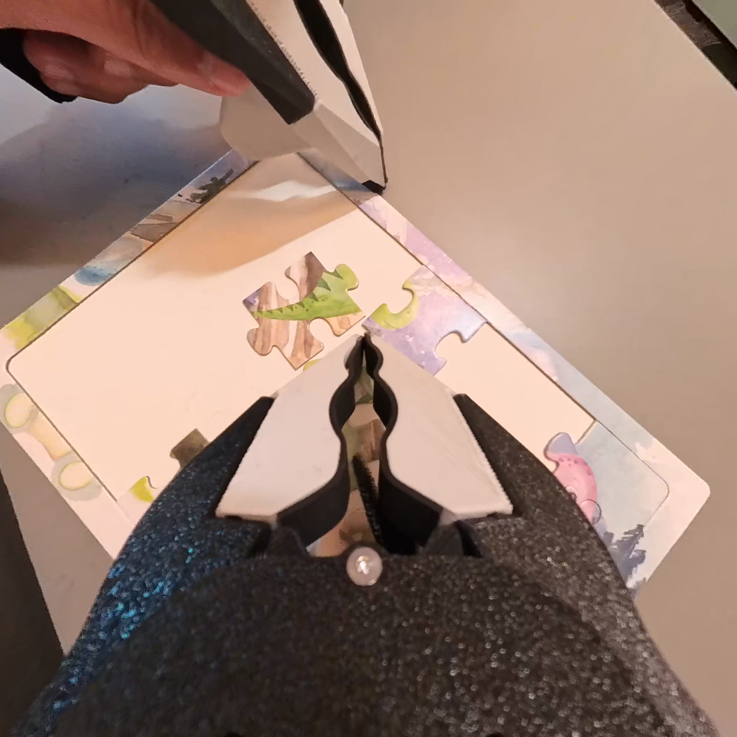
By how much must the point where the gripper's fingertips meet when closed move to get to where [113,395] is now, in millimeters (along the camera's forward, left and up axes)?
(1, 125, -28)

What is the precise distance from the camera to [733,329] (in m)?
0.162

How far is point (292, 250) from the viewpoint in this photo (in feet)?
0.551

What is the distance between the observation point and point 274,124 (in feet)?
0.431

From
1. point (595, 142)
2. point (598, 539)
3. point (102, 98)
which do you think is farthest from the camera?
point (595, 142)

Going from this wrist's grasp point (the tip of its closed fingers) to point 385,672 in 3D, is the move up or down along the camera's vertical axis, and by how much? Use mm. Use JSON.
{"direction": "down", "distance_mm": 55}

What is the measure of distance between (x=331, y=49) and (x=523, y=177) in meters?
0.117

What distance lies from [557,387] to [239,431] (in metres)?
0.149

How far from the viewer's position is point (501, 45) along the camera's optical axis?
0.193 metres

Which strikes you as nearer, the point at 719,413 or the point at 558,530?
the point at 558,530

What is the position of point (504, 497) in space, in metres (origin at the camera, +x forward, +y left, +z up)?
(0.066, -0.029, -0.028)

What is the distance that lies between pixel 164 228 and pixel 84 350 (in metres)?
0.076

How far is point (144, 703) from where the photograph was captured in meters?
0.038

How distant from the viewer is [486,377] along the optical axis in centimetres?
15.7

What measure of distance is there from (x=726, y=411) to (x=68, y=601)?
322mm

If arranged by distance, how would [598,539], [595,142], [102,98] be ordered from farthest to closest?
1. [595,142]
2. [102,98]
3. [598,539]

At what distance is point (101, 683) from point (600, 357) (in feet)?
0.656

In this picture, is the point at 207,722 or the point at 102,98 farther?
the point at 102,98

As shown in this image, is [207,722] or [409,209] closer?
[207,722]

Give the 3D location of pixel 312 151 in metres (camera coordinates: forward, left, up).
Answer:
(0.179, 0.032, 0.126)

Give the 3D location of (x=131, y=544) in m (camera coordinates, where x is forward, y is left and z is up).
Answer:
(0.058, 0.045, -0.033)

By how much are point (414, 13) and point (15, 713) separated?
1.312 ft

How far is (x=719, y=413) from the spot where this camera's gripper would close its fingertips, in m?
0.180

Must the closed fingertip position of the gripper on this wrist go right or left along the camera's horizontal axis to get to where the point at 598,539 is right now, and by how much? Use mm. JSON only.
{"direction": "right", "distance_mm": 44}

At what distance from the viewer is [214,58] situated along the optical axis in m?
0.102

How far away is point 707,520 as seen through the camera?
145mm

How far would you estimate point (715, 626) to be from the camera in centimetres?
13.7
